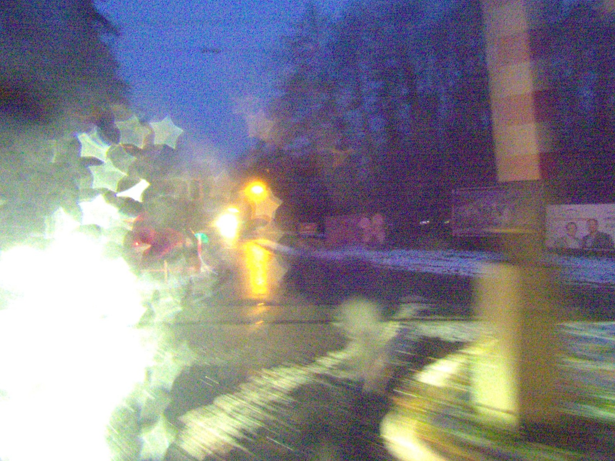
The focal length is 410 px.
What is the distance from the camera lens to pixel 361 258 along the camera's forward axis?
17629mm

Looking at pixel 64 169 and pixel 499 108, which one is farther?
pixel 64 169

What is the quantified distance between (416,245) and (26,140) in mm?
20900

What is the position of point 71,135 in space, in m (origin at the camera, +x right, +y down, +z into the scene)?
(-12.44, -4.86, 21.25)

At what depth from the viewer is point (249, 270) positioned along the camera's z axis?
1462cm

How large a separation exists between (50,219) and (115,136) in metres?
6.85

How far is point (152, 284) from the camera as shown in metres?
10.4

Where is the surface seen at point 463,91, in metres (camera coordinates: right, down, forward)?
(1.11, -0.96, 2.98)

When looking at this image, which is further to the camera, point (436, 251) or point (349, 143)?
point (349, 143)

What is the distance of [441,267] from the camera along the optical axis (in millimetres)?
14165

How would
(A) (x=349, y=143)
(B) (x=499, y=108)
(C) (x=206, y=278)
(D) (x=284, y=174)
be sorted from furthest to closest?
(D) (x=284, y=174) > (A) (x=349, y=143) > (C) (x=206, y=278) > (B) (x=499, y=108)

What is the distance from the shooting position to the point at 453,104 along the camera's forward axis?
309 centimetres

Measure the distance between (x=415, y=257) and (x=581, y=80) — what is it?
579 inches

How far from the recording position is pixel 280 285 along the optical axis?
429 inches

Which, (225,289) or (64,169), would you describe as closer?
(225,289)

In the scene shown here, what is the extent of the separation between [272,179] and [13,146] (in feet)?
123

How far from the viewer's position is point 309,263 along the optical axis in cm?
1762

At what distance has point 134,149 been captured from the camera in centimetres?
2617

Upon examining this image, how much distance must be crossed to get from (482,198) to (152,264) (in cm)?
1353

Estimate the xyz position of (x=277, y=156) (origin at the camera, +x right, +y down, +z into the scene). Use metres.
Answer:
(-4.20, -10.00, 57.59)

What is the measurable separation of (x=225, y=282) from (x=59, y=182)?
18.7 meters

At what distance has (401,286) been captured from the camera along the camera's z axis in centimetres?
1050

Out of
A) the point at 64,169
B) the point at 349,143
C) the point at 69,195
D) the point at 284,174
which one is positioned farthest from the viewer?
the point at 284,174
